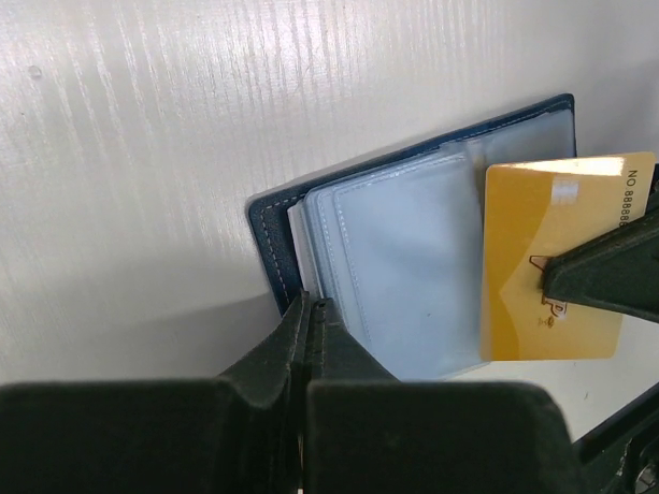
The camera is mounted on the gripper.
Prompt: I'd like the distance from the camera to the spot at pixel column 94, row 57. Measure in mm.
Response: The camera is 108 mm from the spot at pixel column 94, row 57.

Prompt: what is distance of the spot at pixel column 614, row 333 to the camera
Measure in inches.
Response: Roughly 6.4 in.

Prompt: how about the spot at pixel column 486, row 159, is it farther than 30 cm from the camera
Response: nope

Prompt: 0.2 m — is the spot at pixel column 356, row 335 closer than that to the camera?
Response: yep

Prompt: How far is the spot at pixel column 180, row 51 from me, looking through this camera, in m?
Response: Close to 0.116 m.

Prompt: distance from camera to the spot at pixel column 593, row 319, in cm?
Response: The depth is 16.2 cm.

